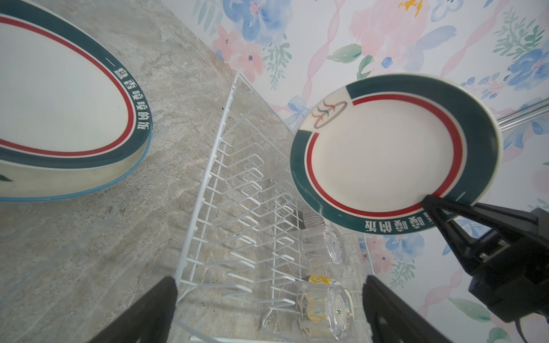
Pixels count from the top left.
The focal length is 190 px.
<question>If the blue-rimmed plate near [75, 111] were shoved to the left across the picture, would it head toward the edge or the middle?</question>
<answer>the edge</answer>
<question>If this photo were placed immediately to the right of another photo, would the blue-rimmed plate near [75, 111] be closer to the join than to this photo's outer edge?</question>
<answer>yes</answer>
